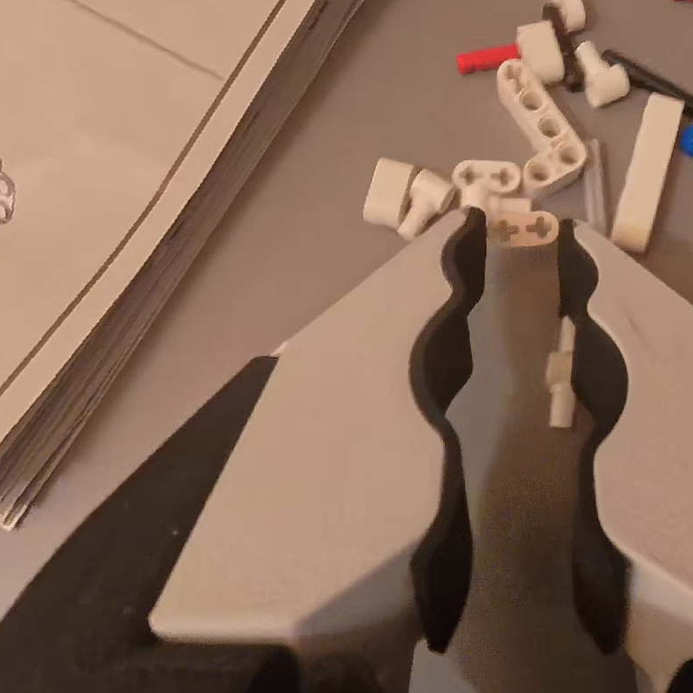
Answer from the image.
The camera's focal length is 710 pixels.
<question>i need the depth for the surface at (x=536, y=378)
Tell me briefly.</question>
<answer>151 mm from the camera.</answer>
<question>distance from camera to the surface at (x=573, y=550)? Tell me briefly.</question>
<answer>Around 143 mm.</answer>
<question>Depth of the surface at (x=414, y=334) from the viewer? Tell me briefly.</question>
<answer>It's about 101 mm away.</answer>
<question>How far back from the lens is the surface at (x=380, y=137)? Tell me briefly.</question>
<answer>It's about 170 mm away.</answer>
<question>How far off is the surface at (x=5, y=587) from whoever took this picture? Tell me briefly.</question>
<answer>Its depth is about 167 mm.</answer>
